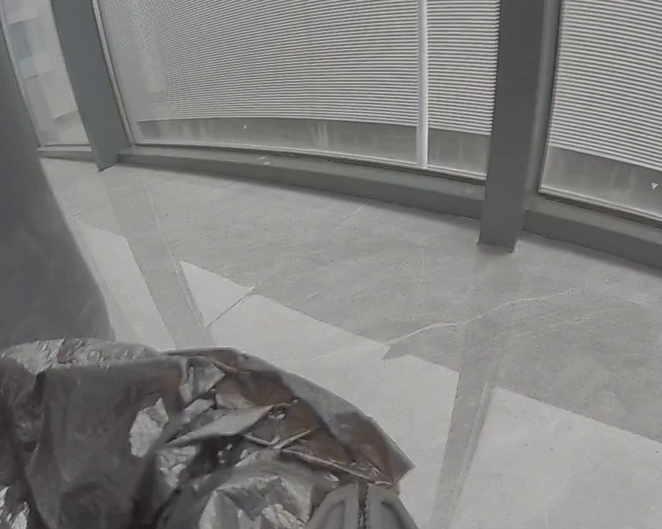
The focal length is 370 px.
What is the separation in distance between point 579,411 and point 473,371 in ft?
0.409

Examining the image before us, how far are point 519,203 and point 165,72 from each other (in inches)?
44.01

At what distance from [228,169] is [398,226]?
573 millimetres

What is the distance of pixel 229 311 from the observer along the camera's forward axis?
1.780ft

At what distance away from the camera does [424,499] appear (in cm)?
27.9

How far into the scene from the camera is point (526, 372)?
0.375m

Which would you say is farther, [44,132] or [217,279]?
[44,132]

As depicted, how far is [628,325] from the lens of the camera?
15.84 inches

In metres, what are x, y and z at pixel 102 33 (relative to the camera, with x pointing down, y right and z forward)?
(-0.876, -0.862, 1.160)

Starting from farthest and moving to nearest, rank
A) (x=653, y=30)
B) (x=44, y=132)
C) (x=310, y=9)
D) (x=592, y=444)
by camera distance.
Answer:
(x=44, y=132) → (x=310, y=9) → (x=653, y=30) → (x=592, y=444)

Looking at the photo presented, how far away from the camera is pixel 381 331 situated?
1.527ft

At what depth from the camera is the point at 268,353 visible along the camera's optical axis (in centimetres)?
46.4

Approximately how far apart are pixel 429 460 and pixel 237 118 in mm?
988

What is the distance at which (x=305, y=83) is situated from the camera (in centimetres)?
82.9

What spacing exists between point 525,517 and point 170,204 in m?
0.990

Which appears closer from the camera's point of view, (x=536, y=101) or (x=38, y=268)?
(x=38, y=268)

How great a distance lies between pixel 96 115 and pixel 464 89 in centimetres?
135.6

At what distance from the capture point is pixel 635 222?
53.1cm

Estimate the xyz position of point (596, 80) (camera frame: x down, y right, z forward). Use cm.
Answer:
(-30.6, 42.0, 48.3)

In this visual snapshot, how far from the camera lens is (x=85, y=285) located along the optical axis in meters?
0.426

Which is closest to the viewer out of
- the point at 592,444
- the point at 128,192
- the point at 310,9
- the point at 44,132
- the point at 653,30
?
the point at 592,444

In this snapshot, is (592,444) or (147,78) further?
(147,78)

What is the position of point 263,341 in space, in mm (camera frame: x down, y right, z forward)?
(101, -89, 480)
